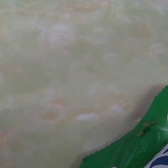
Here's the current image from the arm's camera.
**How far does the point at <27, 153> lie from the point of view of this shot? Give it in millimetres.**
171

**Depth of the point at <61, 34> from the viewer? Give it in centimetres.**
24.1

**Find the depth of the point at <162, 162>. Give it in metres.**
0.160

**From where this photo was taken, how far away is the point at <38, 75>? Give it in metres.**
0.209

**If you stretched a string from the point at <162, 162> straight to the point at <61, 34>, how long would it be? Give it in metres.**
0.138

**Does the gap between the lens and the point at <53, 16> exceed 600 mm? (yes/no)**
No.

